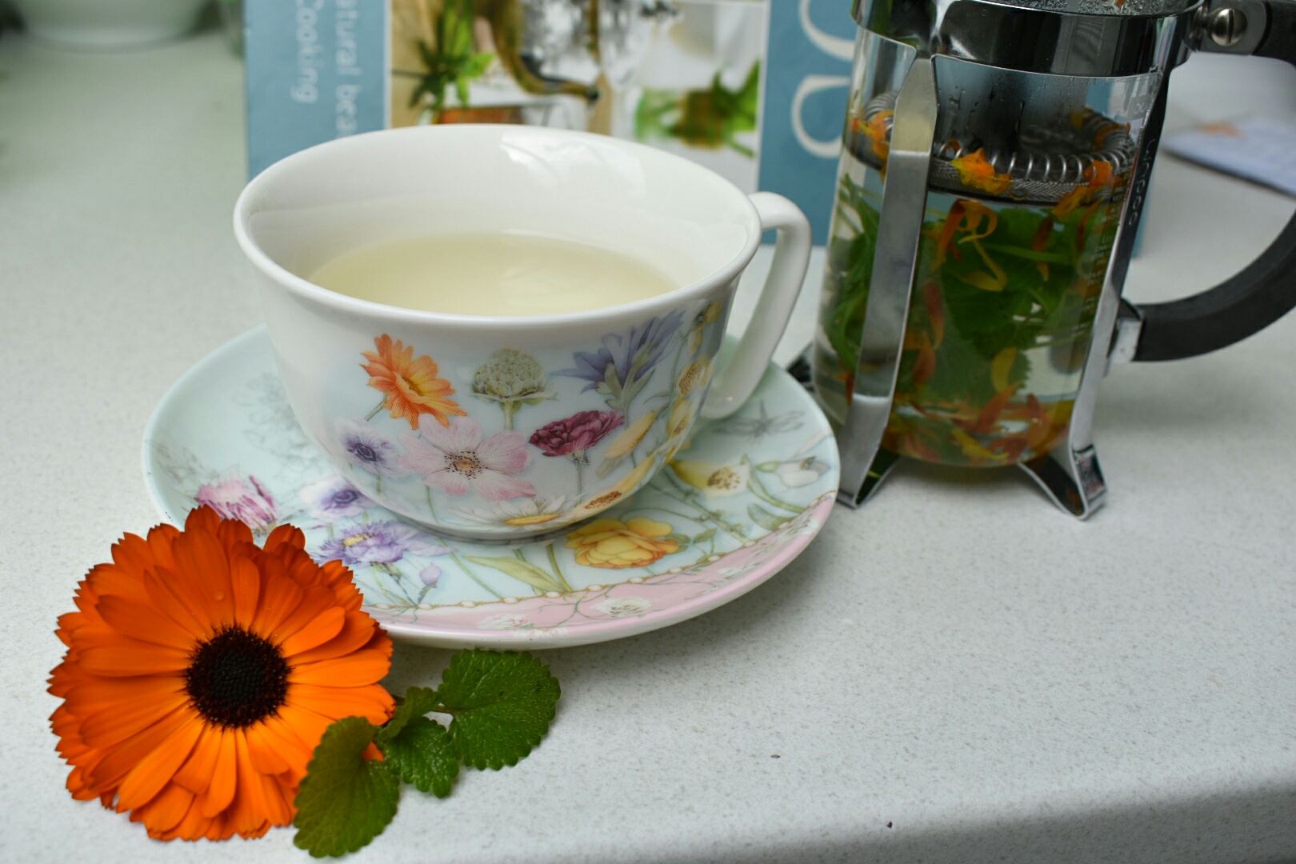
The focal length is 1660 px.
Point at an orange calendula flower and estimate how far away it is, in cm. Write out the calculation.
Position in the image: (210, 677)
Edges: (68, 788), (347, 570)
Span in the image = sqrt((347 - 68)^2 + (788 - 570)^2) = 354 px
Real span: about 6.5 cm
Depth = focal length * real span / span in the image = 1660 * 6.5 / 354 = 30.5 cm
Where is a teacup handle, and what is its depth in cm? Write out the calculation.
Position in the image: (766, 306)
Edges: (727, 414), (798, 207)
Span in the image = sqrt((798 - 727)^2 + (414 - 207)^2) = 219 px
Real span: about 5.1 cm
Depth = focal length * real span / span in the image = 1660 * 5.1 / 219 = 38.7 cm
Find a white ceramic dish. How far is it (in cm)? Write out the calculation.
Position in the image: (533, 577)
Edges: (144, 473), (808, 541)
Span in the image = sqrt((808 - 144)^2 + (541 - 473)^2) = 667 px
Real span: about 14.7 cm
Depth = focal length * real span / span in the image = 1660 * 14.7 / 667 = 36.6 cm
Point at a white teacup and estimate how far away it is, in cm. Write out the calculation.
Position in the image: (511, 374)
Edges: (266, 319), (787, 319)
Span in the image = 787 - 266 = 521 px
Real span: about 10.8 cm
Depth = focal length * real span / span in the image = 1660 * 10.8 / 521 = 34.4 cm
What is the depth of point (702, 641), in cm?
35.6
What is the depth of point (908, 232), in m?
0.37
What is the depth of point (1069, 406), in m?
0.40
